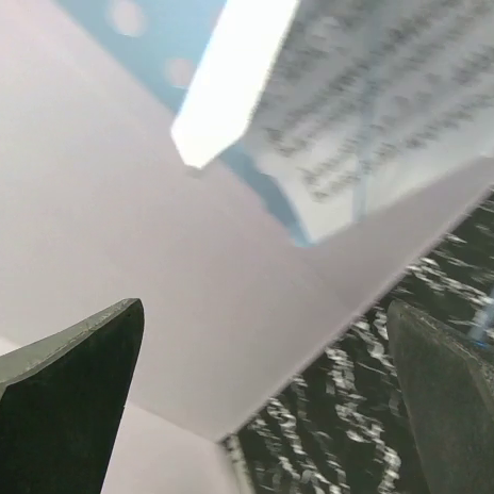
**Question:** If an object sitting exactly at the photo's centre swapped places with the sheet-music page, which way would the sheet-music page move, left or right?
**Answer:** left

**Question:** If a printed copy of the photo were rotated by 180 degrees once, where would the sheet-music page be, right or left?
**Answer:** left

